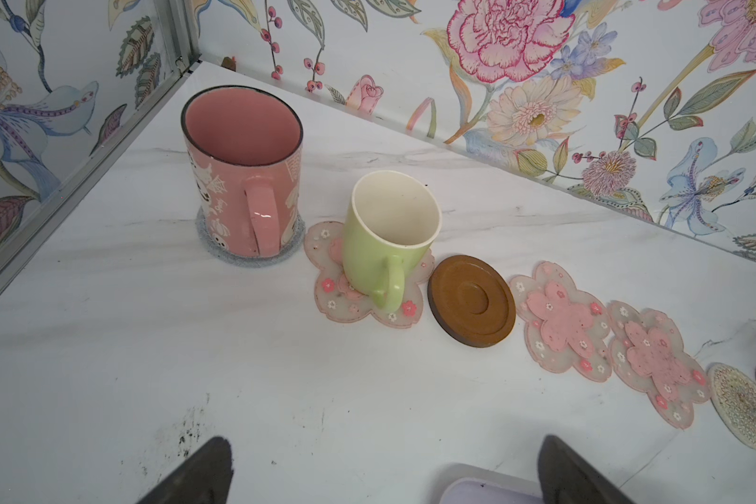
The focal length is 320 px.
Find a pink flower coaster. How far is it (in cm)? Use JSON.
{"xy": [567, 329], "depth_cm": 40.2}
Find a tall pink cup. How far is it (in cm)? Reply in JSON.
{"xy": [240, 126], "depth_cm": 28.0}
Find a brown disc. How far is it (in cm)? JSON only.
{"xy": [470, 298], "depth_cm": 37.6}
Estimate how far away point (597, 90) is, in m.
0.479
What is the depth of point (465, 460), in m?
0.292
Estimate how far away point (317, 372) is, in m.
0.293
